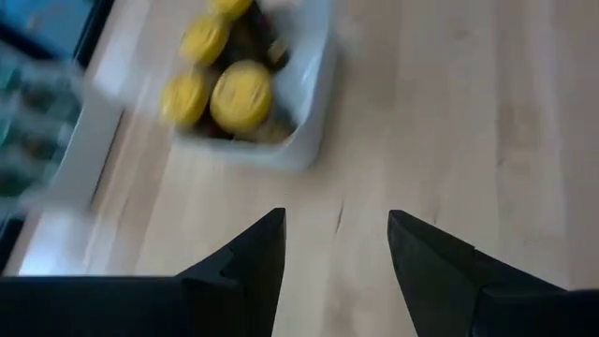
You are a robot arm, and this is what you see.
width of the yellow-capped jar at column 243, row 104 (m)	0.050
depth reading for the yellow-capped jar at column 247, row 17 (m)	0.298
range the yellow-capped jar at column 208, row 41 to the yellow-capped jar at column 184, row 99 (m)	0.059
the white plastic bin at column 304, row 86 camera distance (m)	0.356
